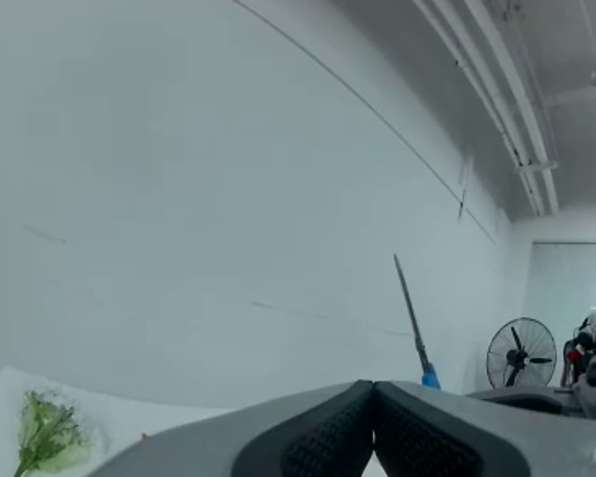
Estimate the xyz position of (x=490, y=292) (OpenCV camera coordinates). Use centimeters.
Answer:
(191.3, 52.5, 192.3)

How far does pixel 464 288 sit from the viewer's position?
1.636 meters

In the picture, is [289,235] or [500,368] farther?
[500,368]

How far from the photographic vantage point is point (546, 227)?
1883 millimetres

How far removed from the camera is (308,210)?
40.70 inches

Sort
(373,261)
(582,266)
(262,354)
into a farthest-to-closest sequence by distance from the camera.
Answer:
1. (582,266)
2. (373,261)
3. (262,354)

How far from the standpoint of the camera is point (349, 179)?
3.736ft

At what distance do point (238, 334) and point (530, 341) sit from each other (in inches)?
94.34

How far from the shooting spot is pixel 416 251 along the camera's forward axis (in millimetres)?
1351

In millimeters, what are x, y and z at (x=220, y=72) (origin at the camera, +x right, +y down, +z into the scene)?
(-318, -619, 877)

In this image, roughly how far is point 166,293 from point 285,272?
42.3cm

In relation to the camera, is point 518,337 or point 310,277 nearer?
point 310,277

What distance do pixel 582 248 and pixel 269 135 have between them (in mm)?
3119

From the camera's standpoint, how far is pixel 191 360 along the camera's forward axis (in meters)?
0.786

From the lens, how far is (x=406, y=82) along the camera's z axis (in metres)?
1.404

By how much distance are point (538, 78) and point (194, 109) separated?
3.033m

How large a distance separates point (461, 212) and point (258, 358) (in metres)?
1.765

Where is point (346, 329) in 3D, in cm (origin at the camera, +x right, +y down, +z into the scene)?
(21.0, 42.5, 108.0)

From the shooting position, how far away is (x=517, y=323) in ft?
4.960

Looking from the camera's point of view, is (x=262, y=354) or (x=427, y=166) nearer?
(x=262, y=354)

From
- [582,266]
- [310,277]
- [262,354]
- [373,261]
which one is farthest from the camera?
[582,266]

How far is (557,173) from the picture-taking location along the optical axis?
191.0 centimetres

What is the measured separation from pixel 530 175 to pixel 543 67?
120.6 cm
